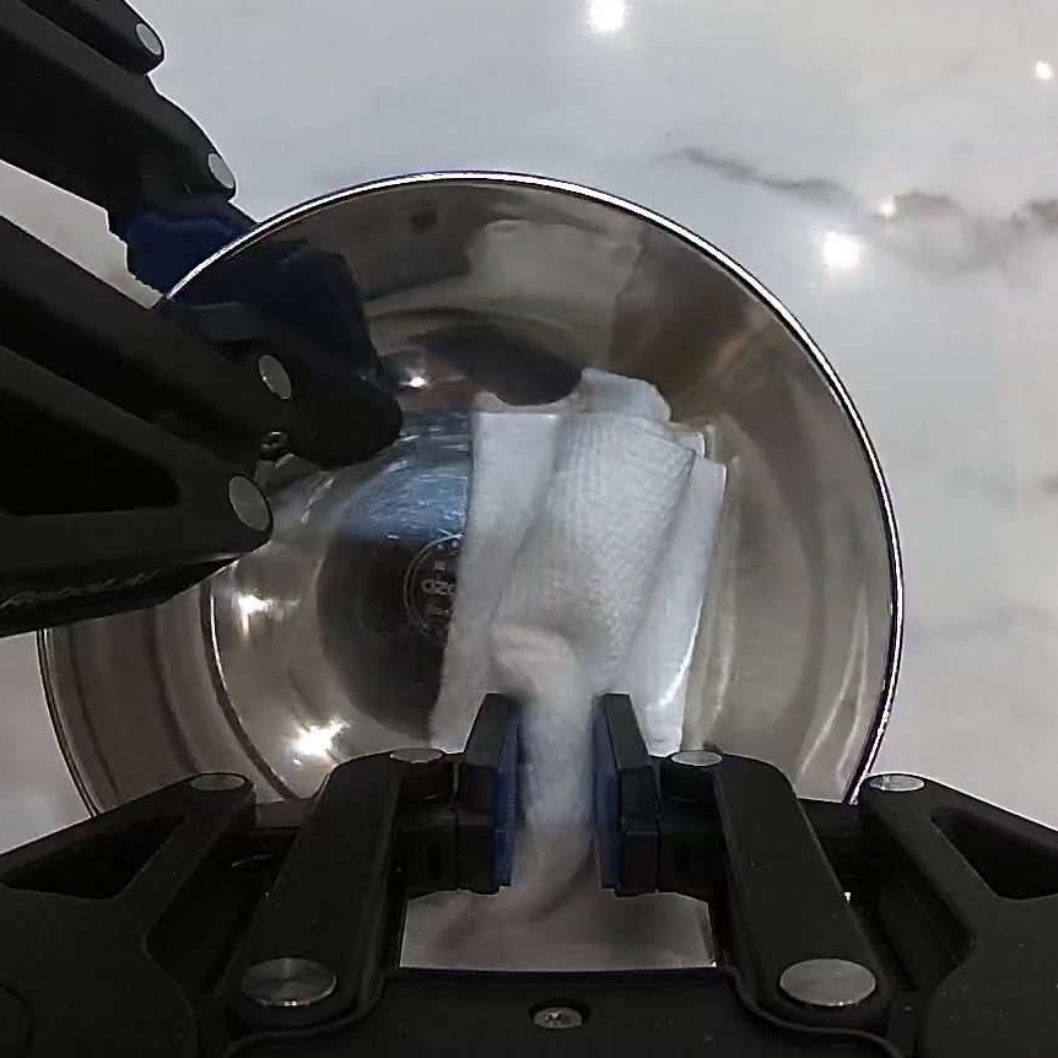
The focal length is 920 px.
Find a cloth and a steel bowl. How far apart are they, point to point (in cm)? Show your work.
Cloth: at (597, 507), depth ≈ 13.8 cm
Steel bowl: at (303, 662), depth ≈ 16.5 cm
Offset across the image ≈ 6.1 cm
Depth offset = 16.5 - 13.8 = 2.7 cm
Total distance = √(offset across the image² + depth offset²) = √(6.1² + 2.7²) = 6.7 cm
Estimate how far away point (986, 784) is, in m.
0.207
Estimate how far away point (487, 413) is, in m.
0.149
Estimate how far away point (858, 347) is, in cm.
21.3
